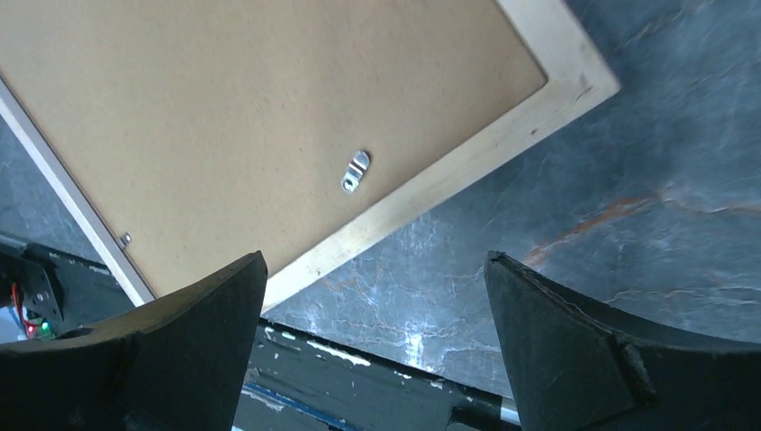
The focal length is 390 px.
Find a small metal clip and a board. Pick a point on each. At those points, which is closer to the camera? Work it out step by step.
Small metal clip: pixel (360, 162), depth ≈ 18.6 cm
Board: pixel (205, 105), depth ≈ 22.0 cm
Depths: 18.6 < 22.0
Closer to the camera: small metal clip
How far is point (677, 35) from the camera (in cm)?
12.1
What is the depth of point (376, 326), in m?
0.220
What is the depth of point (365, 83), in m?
0.173
